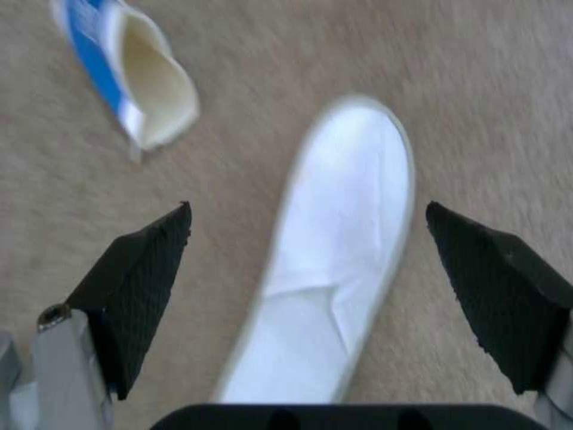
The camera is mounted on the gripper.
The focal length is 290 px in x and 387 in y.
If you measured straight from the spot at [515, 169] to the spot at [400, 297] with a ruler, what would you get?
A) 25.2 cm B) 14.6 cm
B)
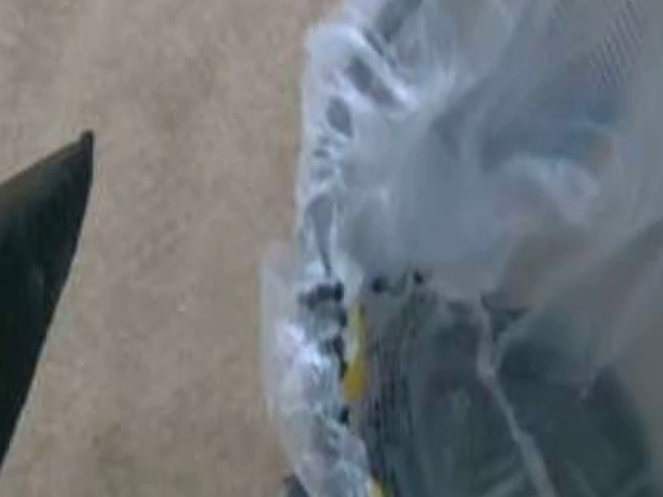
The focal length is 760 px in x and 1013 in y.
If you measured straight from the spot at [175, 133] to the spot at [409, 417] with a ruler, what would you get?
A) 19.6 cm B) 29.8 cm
A)
